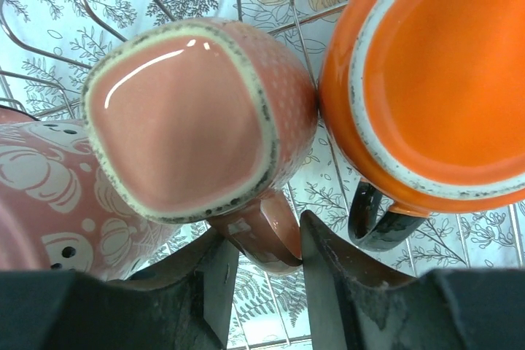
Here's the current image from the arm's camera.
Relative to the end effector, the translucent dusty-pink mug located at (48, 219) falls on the left.
